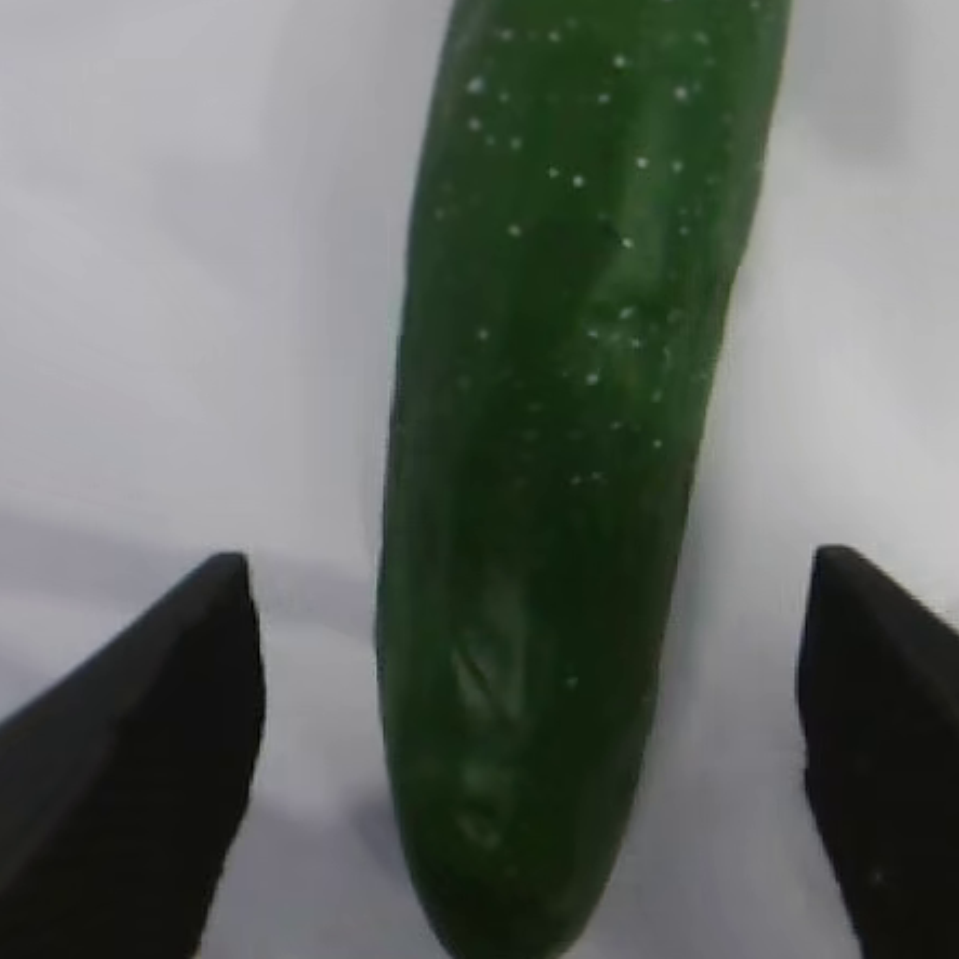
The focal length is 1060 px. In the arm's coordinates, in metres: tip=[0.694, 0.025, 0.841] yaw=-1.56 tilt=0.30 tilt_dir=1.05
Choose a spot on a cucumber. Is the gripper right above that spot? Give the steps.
Cucumber: pixel (574, 418)
Going straight down, the gripper lands at: (558, 559)
Offset right in the image ≈ 0.001 m
Offset up in the image ≈ 0.019 m
Image right, in the arm's axes = (cos(yaw), sin(yaw)) = (cos(-1.56), sin(-1.56)) = (0.011, -1.000)
Image up, in the arm's axes = (-sin(yaw), cos(yaw)) = (1.000, 0.011)
Move = offset right · image right + offset up · image up = 0.001 · (0.011, -1.000) + 0.019 · (1.000, 0.011) = (0.019, -0.001) m
Goal = tip + move = (0.694, 0.025) + (0.019, -0.001) = (0.713, 0.024) m
Length of the move = √(0.019² + (-0.001)²) = 0.019 m
Lined up (within 0.02 m)? 0.019 < 0.02, so yes
